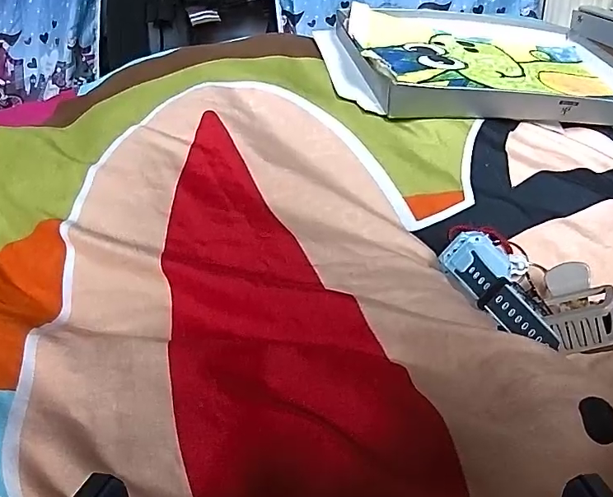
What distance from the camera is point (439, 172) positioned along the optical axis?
1.362 feet

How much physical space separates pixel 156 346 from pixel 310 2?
3.381ft

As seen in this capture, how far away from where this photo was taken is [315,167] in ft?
1.349

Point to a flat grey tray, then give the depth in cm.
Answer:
[504, 107], 43.2 cm

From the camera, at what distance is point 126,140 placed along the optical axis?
16.18 inches

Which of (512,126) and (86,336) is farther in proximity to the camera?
(512,126)

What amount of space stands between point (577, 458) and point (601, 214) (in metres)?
0.259

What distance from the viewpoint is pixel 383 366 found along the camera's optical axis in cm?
25.0

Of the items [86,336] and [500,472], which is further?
[86,336]

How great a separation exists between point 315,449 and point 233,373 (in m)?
0.059

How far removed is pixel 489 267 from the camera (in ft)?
1.021

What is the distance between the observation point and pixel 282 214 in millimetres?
377

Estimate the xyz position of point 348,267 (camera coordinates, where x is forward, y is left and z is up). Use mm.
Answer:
(335, -27, -12)

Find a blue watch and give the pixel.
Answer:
[484,280]

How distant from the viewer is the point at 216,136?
414mm

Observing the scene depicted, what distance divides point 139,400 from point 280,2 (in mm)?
1073

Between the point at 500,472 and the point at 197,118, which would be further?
the point at 197,118

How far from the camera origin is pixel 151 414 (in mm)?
211

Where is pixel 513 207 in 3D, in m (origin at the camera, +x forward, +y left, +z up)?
(0.395, -0.170, 0.038)
